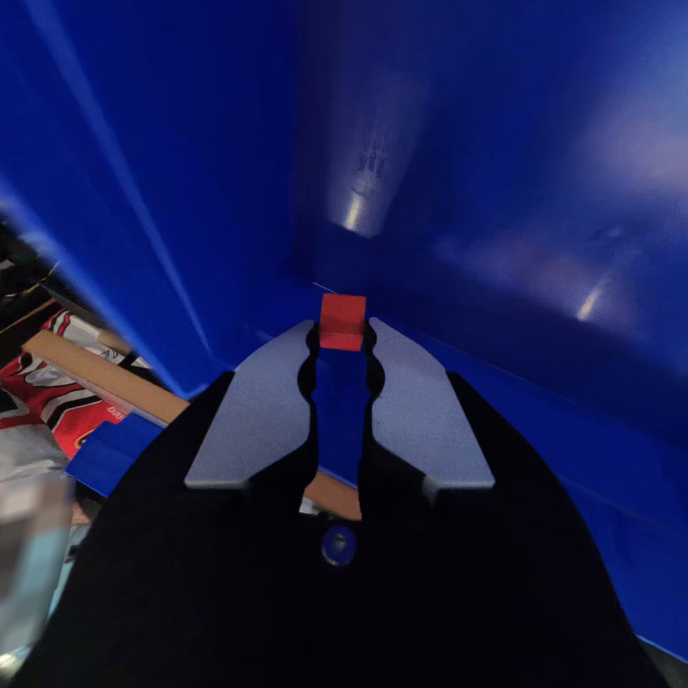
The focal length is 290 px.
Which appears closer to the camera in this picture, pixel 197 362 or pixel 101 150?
pixel 101 150

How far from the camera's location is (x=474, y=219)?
0.400 ft

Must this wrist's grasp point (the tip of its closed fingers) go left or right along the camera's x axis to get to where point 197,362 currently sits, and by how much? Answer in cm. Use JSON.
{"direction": "left", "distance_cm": 7.6}

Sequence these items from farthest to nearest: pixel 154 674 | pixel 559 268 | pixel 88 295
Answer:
pixel 559 268
pixel 88 295
pixel 154 674

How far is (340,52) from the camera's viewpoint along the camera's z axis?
0.098 meters

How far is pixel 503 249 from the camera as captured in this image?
0.126 m

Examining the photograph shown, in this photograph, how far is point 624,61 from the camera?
7.7 centimetres

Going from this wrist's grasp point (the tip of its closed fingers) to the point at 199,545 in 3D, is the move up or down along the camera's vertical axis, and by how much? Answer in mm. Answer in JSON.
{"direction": "down", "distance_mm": 44}

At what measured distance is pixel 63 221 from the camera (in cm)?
7.1

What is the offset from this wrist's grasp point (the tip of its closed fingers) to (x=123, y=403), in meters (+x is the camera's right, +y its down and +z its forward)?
(-0.291, 0.088, 0.239)

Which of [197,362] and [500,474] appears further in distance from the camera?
[197,362]

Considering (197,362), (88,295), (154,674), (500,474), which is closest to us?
(154,674)

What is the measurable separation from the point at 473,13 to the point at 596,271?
0.326 ft

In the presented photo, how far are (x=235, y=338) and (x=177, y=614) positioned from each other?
0.142m

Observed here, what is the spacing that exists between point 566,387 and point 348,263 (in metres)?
0.150

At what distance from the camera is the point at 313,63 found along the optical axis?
0.342 ft

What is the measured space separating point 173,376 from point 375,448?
115 mm

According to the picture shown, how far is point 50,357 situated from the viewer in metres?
0.356

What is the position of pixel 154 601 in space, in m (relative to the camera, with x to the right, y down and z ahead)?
(-0.028, 0.038, 0.043)

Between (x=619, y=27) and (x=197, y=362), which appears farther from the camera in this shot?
(x=197, y=362)

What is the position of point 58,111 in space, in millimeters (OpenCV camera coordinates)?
(-60, -49, 61)

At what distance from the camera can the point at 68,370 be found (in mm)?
351

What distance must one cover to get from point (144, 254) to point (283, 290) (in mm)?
97

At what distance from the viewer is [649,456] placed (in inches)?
6.68

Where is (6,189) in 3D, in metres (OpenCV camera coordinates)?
(-0.070, -0.032, 0.060)

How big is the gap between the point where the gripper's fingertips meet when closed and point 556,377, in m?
0.133

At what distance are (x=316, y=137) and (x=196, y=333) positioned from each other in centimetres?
10.3
